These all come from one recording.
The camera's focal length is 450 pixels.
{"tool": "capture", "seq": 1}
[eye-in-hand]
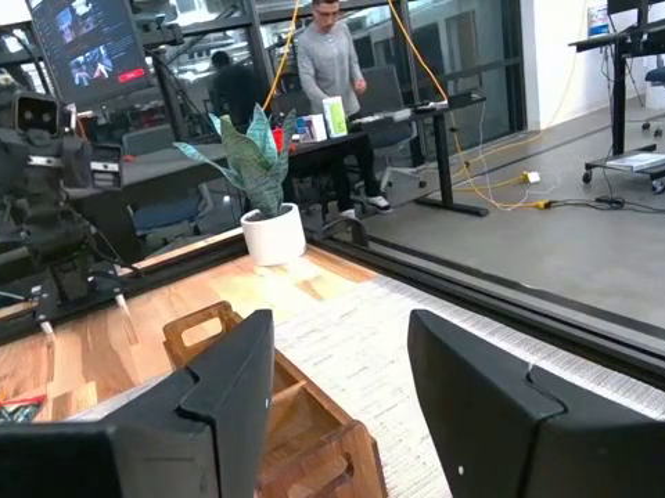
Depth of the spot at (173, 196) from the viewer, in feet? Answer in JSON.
{"value_ft": 3}
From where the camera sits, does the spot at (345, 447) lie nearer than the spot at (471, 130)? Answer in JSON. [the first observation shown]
{"value": true}
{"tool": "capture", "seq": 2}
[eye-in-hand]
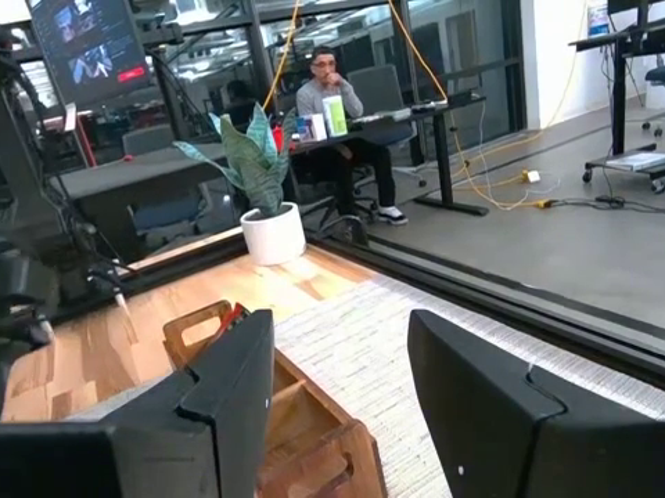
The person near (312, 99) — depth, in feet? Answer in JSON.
{"value_ft": 9}
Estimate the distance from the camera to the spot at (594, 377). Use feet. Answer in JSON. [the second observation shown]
{"value_ft": 1}
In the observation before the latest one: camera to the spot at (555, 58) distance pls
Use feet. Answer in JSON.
{"value_ft": 15}
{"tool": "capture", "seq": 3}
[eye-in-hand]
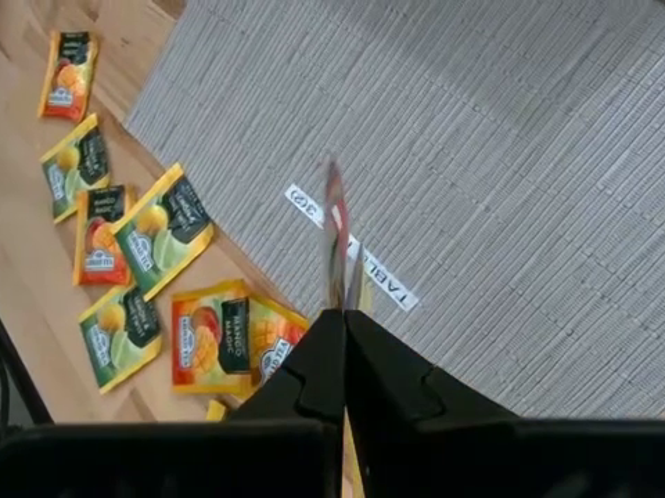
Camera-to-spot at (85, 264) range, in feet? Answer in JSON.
{"value_ft": 1}
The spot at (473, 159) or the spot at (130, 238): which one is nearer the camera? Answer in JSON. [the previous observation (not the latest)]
{"value": "spot at (130, 238)"}
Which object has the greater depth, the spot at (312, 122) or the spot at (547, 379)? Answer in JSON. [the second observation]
{"value": "spot at (312, 122)"}
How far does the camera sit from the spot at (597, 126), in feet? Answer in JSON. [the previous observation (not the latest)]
{"value_ft": 15}
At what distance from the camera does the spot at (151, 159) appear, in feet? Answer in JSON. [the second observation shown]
{"value_ft": 4}
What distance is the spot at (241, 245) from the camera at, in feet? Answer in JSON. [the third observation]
{"value_ft": 1}
